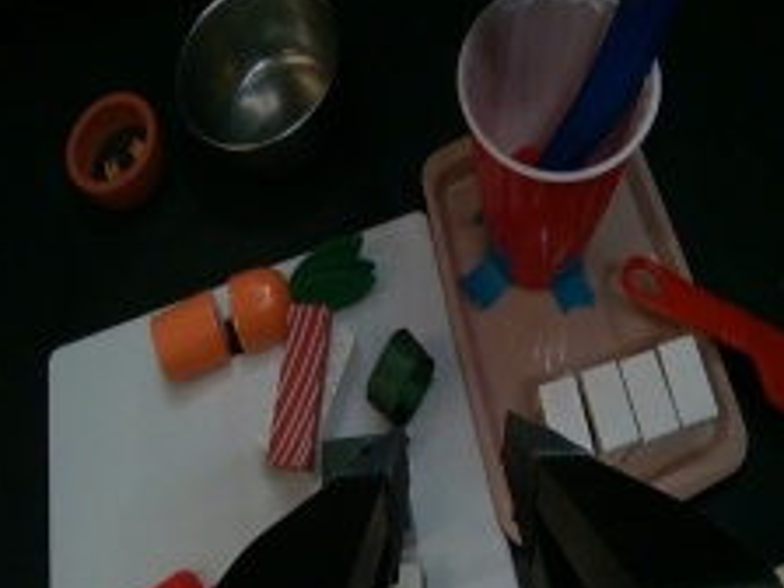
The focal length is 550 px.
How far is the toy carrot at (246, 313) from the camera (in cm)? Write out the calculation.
Physical span ≈ 13.3 cm
Edge pixels: (159, 349), (373, 263)
Span in pixels = √((373 − 159)² + (349 − 263)²) = 231 px
Depth = focal length × physical span ÷ span in pixels = 550 × 13.3 ÷ 231 = 31.7 cm
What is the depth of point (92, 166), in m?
0.388
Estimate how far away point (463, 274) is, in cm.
35.5
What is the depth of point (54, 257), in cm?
39.0
